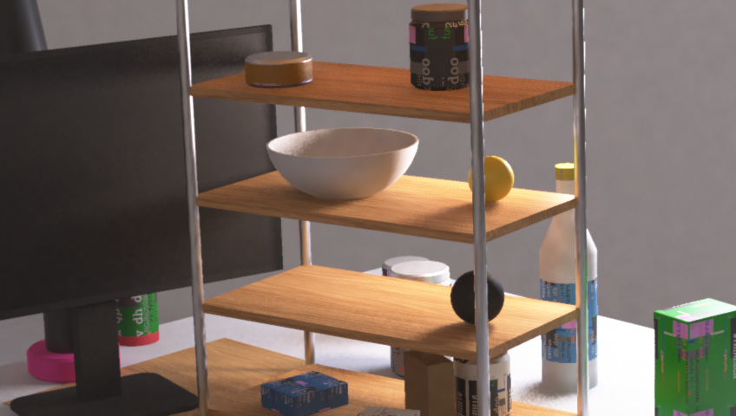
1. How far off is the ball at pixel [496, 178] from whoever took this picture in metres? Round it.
About 2.6 m.
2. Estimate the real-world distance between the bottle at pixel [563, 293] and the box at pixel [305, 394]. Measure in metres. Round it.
About 0.4 m.
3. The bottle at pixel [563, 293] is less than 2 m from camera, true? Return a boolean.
False
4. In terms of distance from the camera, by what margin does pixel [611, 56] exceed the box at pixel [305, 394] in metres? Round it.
About 3.2 m.
